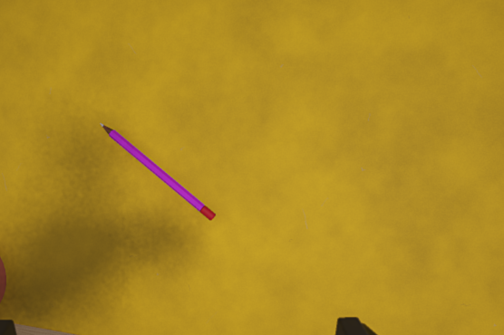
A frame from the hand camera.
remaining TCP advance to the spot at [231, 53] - 27.0 centimetres
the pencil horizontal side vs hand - left
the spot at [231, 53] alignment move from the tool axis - right: 2.8 centimetres and up: 8.2 centimetres
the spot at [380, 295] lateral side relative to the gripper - right
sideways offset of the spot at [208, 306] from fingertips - right: 0.6 centimetres
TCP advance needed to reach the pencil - 24.1 centimetres
